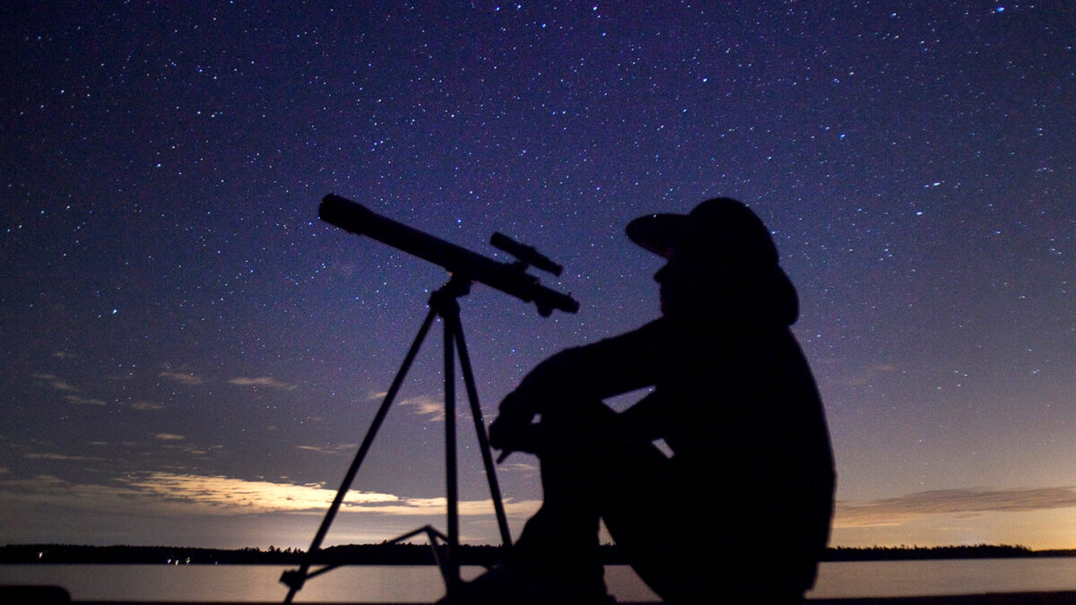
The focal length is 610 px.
the telescope tube actual length: 0.65 meters.
the tripod leg located at [452, 453] span: 0.60 meters.
